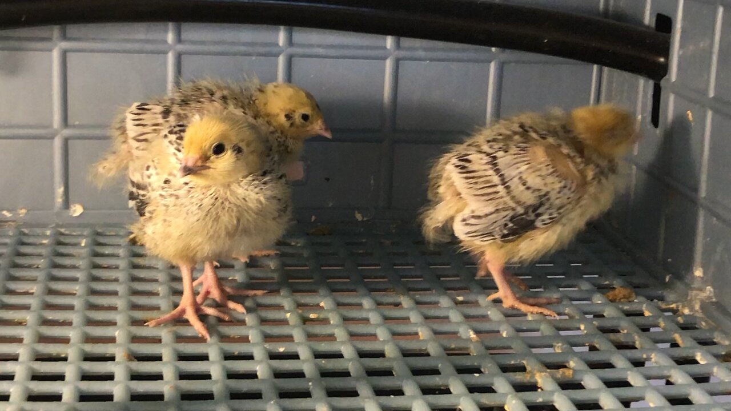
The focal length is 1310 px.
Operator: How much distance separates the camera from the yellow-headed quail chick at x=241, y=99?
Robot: approximately 49.0 centimetres
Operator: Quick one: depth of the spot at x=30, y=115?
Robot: approximately 50.9 centimetres
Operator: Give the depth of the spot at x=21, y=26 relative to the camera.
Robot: approximately 48.4 centimetres
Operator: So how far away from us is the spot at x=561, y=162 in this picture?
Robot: approximately 46.3 centimetres
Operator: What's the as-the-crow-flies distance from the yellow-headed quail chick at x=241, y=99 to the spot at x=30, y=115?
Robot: approximately 8.6 centimetres
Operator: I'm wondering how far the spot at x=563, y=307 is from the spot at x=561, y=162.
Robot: approximately 5.2 centimetres
